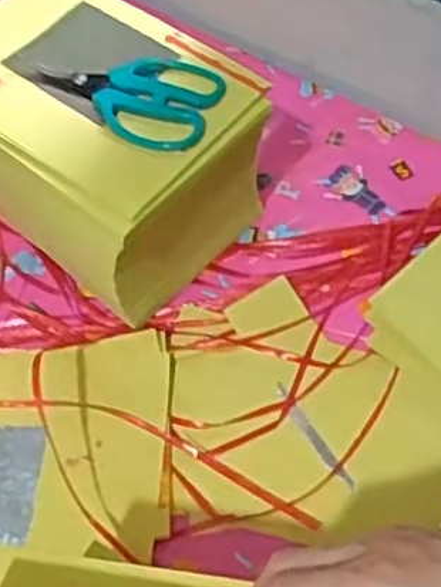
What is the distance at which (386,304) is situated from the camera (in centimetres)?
62.6

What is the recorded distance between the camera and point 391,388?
2.057 ft

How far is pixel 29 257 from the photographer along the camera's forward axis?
2.456 ft

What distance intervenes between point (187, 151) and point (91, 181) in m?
0.068

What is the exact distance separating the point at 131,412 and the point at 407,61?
0.391 metres

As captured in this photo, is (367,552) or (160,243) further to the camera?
(160,243)

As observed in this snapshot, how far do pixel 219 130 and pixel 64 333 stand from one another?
0.224 m

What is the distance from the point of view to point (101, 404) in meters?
0.656

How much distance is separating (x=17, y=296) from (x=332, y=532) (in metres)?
0.327

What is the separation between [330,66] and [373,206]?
0.162 metres

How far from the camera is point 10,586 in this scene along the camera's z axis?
1.426 ft

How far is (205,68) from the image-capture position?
0.630 metres

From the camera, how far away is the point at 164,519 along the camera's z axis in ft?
2.015

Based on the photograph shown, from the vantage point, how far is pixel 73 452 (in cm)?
64.2

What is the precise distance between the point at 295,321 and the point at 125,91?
22.3cm

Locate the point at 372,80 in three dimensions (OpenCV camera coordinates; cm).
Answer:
(14.4, -20.2, 78.5)

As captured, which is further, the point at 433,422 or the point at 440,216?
the point at 440,216

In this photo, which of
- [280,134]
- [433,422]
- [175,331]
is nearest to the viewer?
[433,422]

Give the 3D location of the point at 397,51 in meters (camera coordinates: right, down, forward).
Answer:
(0.158, -0.216, 0.737)

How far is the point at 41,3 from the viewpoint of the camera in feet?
2.235

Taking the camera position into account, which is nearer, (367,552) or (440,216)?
(367,552)

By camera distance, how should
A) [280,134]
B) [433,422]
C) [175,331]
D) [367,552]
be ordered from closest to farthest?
[367,552], [433,422], [175,331], [280,134]

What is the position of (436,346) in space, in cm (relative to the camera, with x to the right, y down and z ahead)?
(16.3, 4.0, 62.7)
